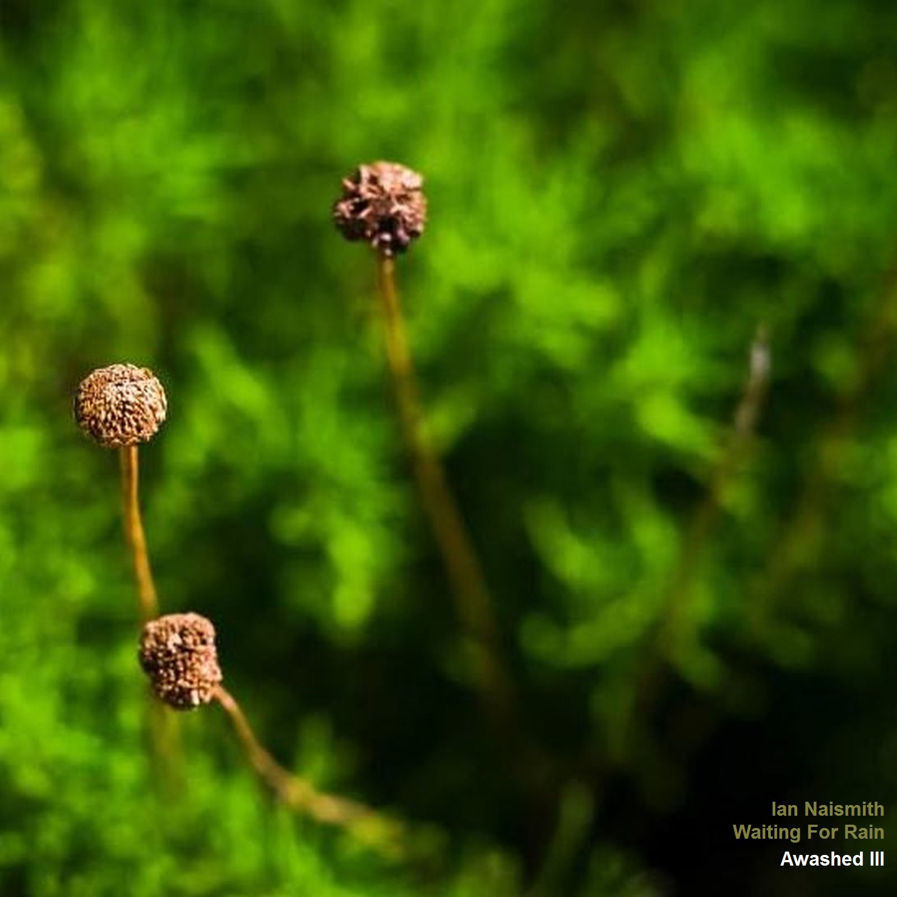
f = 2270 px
**Question:** How far back from the lens is the thin plant stem @ (446, 513) (cm)? Return JSON.
**Answer:** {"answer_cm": 23.0}

**Question:** From the camera, how far is the brown seed pod @ (181, 659) (cm)? Return JSON.
**Answer:** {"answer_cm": 17.9}

**Question:** Tell me the distance from the camera to pixel (131, 163). Answer in cm. Return JSON.
**Answer:** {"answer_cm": 24.4}

**Question:** How far is the thin plant stem @ (446, 513) from pixel (131, 163) (cm)? Return JSON.
**Answer:** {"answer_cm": 5.2}

**Question:** How far does pixel (484, 36) lie from the point of view of this shot (cm)? Return JSON.
**Answer:** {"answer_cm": 25.8}

